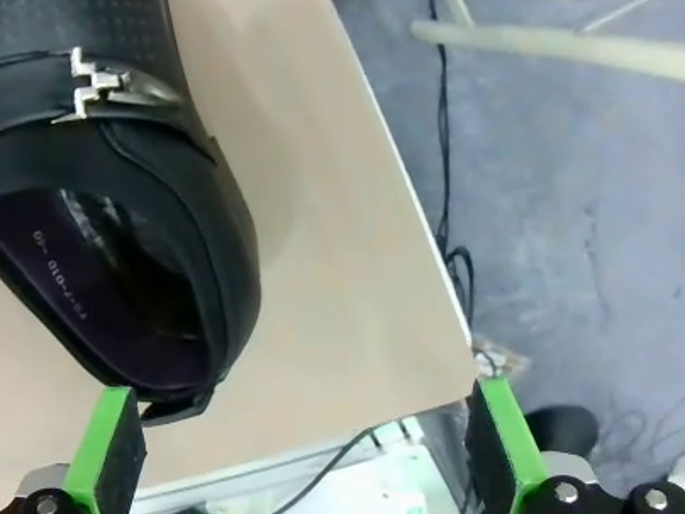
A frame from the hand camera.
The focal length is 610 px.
As seen in the photo, which lies farther from the camera: pixel column 672, row 472 or pixel column 673, row 267? Answer in JSON. Answer: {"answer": "pixel column 672, row 472"}
How distant is pixel column 675, row 158 from pixel column 402, row 382 in millimetres? Answer in JSON. Answer: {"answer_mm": 1226}
Along the viewing direction, how far away is pixel column 516, row 33 in millimetres? Answer in JSON. Answer: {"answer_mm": 835}
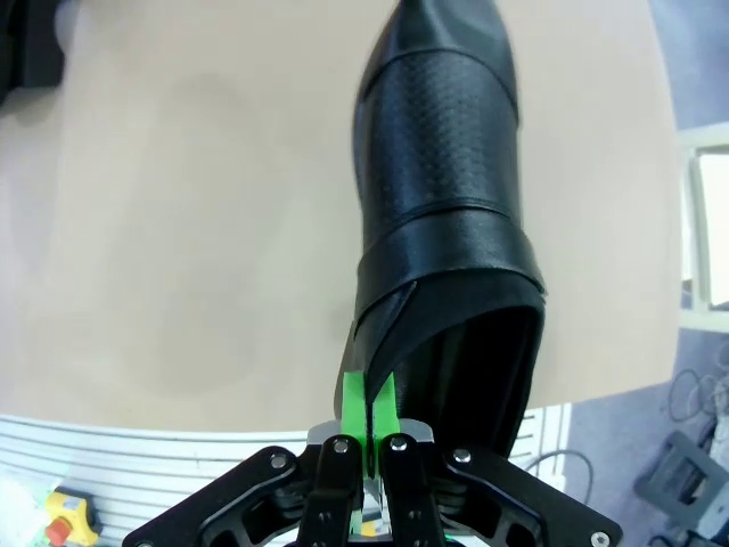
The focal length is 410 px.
As seen in the photo, which lies farther from the camera: pixel column 237, row 507 or pixel column 49, row 455? Answer in JSON. Answer: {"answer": "pixel column 49, row 455"}
How distant is pixel column 553, row 114 from pixel column 238, row 460 in millimetres? Answer in JSON. Answer: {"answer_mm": 561}
Along the viewing direction, how far away is pixel column 553, row 114 in millimetres? Answer in JSON. Answer: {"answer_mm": 349}
